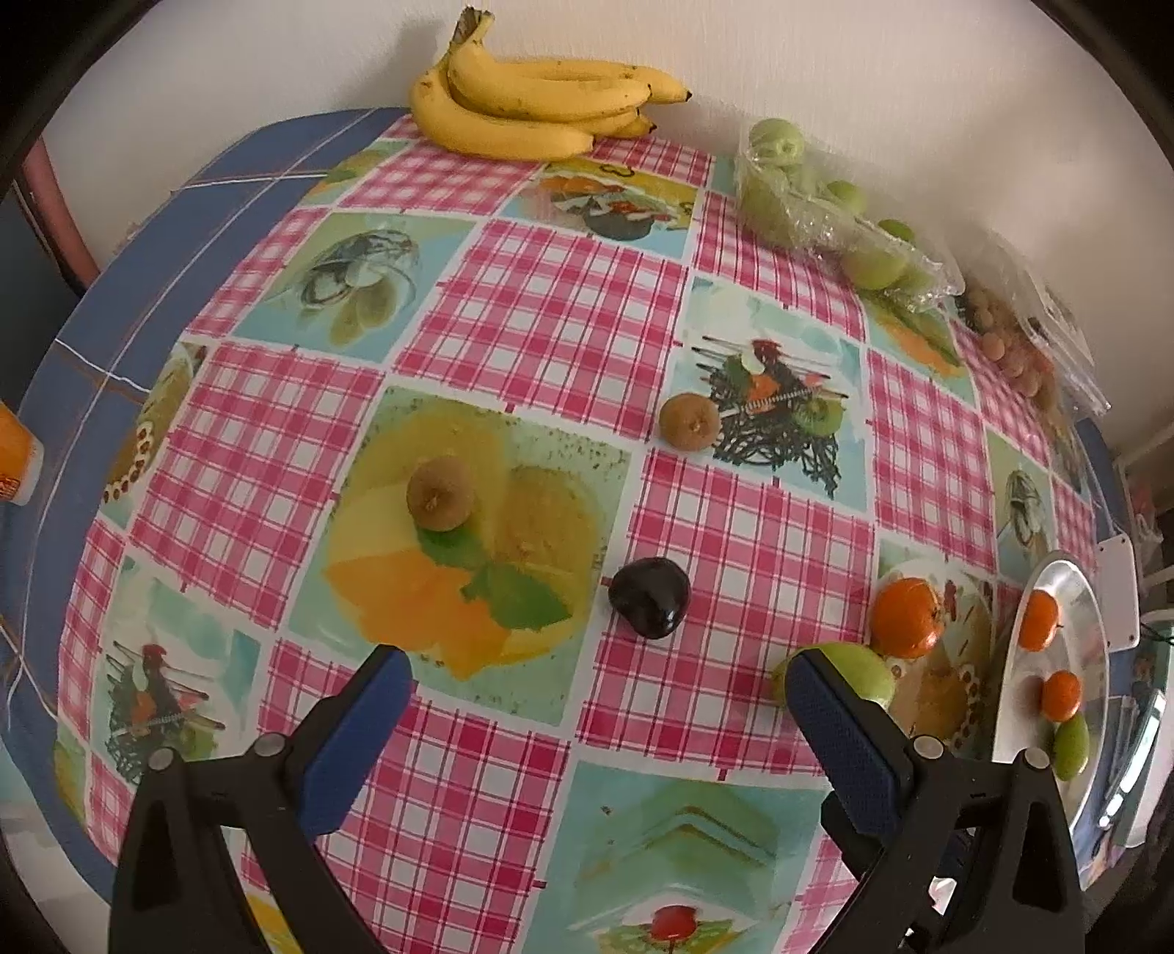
The green fruit near <853, 660> is the target. Which way does the dark cherry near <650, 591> have to move in the image to reach it, right or left?
Answer: Right
Left or right: which way does the small brown fruit near <438, 485> travel to reach the dark cherry in this shot?
Answer: Right
With respect to the image's vertical axis, is the small brown fruit near <438, 485> displaced down or up from the green fruit near <853, 660>?
Answer: Up
in this photo, which way does the dark cherry have to slide to end up at the orange near <907, 610>: right or left?
Answer: Right
